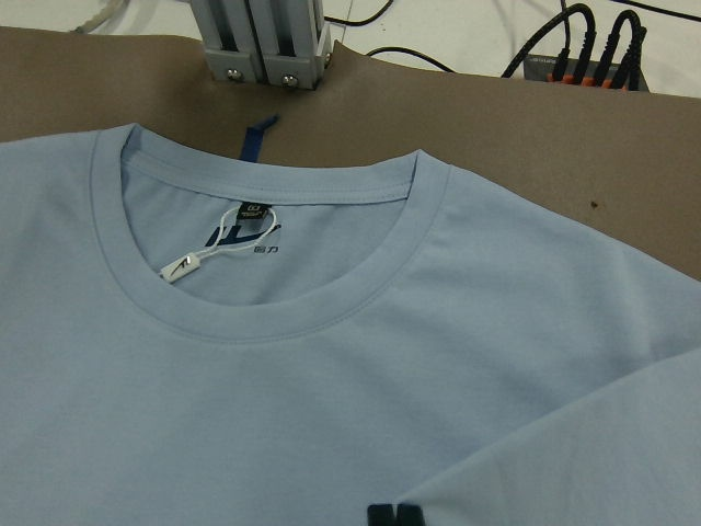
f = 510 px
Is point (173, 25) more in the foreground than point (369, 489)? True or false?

False.

